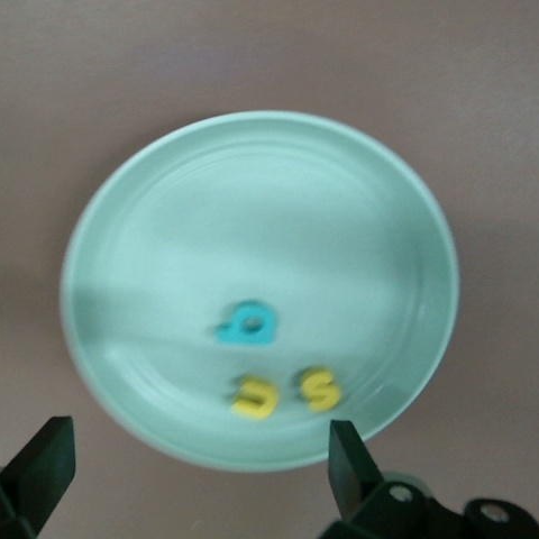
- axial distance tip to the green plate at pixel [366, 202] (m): 0.062
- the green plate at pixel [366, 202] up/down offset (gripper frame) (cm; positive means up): 8.7
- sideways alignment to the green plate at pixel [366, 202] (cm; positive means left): -7.7
